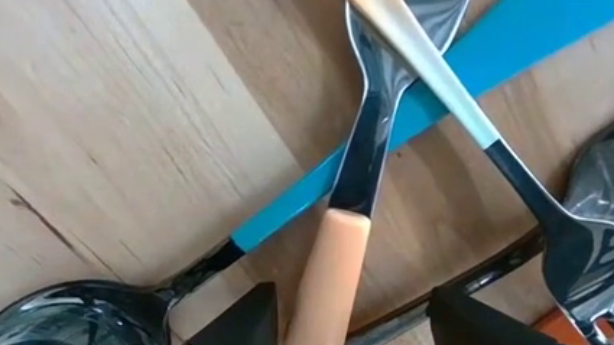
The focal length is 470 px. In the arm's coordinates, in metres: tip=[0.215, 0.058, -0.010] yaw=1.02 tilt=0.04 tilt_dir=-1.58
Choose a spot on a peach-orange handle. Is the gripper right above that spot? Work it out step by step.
Peach-orange handle: pixel (312, 342)
Spot straight below the gripper: (367, 287)
Offset right in the image: about -0.013 m
Offset up in the image: about -0.002 m
Image right, in the arm's axes = (cos(yaw), sin(yaw)) = (cos(1.02), sin(1.02)) = (0.523, 0.852)
Image up, in the arm's axes = (-sin(yaw), cos(yaw)) = (-0.852, 0.523)
Move = offset right * image right + offset up * image up = -0.013 * (0.523, 0.852) + (-0.002) * (-0.852, 0.523) = (-0.005, -0.012) m
New position = tip + move = (0.215, 0.058) + (-0.005, -0.012) = (0.210, 0.046) m
Distance to move = sqrt((-0.005)^2 + (-0.012)^2) = 0.013 m
Lined up (within 0.02 m)? 0.013 < 0.02, so yes
